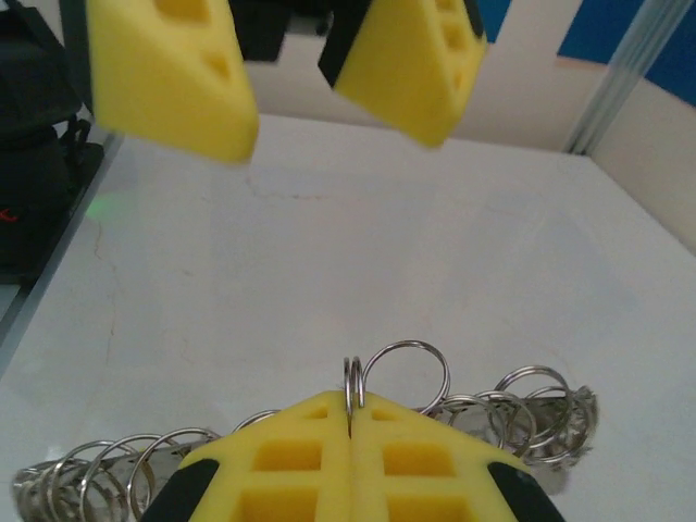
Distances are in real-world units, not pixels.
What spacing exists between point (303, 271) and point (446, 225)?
0.188 m

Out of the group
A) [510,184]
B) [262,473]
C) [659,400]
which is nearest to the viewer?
[262,473]

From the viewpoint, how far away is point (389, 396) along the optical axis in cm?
30.4

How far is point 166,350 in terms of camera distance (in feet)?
0.972

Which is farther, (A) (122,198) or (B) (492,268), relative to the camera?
(B) (492,268)

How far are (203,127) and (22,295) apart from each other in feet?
1.006

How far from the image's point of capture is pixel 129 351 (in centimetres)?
29.0

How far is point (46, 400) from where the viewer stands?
255 mm

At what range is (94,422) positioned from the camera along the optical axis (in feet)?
0.825

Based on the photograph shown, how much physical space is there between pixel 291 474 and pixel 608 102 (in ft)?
2.771

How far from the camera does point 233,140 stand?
3.47 inches

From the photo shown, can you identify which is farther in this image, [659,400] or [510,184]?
[510,184]

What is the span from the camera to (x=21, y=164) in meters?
0.326

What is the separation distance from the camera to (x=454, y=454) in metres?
0.067

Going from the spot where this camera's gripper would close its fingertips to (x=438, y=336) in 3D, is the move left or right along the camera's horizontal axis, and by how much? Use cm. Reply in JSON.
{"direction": "right", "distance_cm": 7.6}

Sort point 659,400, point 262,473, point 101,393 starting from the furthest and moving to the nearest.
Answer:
1. point 659,400
2. point 101,393
3. point 262,473

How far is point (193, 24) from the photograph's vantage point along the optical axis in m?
0.085

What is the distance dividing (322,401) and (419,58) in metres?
0.103

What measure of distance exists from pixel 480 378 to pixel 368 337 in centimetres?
9.3

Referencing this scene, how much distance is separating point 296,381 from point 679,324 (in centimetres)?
39.8

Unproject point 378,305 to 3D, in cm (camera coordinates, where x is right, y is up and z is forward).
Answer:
(2.9, -3.8, 37.0)

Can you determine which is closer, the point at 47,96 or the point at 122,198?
the point at 47,96

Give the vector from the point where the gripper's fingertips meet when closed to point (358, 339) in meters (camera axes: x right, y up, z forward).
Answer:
(0.008, -0.028, 0.243)

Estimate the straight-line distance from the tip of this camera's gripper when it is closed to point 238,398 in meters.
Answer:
0.208

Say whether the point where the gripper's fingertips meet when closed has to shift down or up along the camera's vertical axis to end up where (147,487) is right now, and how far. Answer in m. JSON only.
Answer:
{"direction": "down", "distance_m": 0.077}

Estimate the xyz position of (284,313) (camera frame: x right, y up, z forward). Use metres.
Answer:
(-0.049, -0.042, 0.342)

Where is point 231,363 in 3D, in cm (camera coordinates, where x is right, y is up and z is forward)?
(-8.0, -7.2, 29.9)
